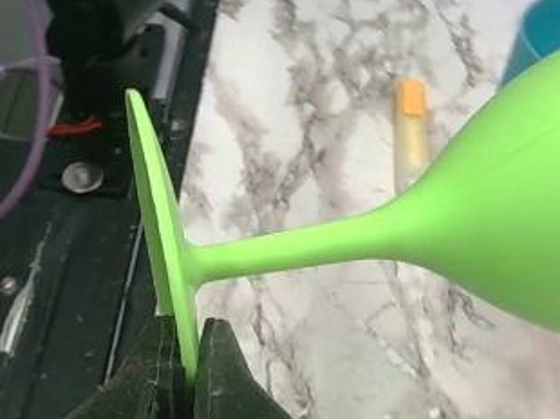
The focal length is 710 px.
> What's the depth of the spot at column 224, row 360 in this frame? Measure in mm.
Roughly 112 millimetres.
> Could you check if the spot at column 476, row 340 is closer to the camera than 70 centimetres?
yes
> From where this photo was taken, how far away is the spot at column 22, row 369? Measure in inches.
16.6 inches or so.
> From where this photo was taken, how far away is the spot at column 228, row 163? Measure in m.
0.542 metres or so.
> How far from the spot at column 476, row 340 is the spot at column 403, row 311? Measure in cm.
About 4.8 centimetres.
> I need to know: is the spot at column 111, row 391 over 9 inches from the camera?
no
